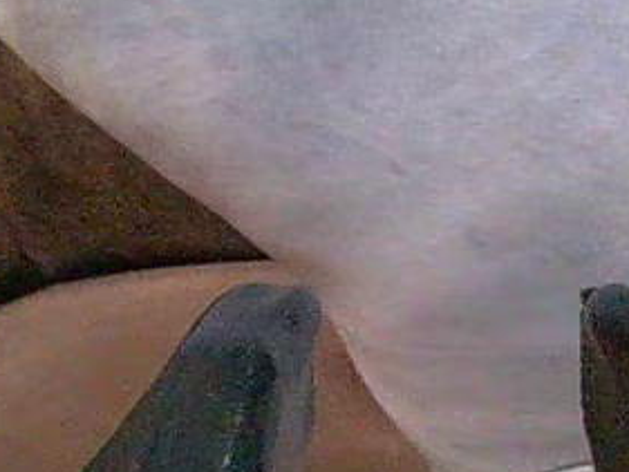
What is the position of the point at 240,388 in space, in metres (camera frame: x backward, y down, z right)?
(-0.074, 0.012, -0.006)

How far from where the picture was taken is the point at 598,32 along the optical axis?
0.248m

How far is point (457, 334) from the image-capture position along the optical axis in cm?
32.4

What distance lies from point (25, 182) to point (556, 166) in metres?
0.480

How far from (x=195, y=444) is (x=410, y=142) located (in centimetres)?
21.0

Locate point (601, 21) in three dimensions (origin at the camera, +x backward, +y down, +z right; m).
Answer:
(-0.247, -0.059, 0.080)

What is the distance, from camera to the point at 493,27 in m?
0.249

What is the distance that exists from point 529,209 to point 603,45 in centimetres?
5.5

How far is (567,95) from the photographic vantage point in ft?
0.842

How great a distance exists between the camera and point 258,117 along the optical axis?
273 millimetres

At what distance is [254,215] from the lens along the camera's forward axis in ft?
1.003

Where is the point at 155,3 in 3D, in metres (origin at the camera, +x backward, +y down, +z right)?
(-0.261, -0.066, -0.045)

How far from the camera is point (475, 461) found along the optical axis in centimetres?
39.5

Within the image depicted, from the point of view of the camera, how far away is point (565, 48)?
25.0 centimetres

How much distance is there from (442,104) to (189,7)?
0.077m

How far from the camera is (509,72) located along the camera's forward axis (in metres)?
0.255

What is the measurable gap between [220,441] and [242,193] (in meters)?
0.231

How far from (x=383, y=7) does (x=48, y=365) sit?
1.488 ft
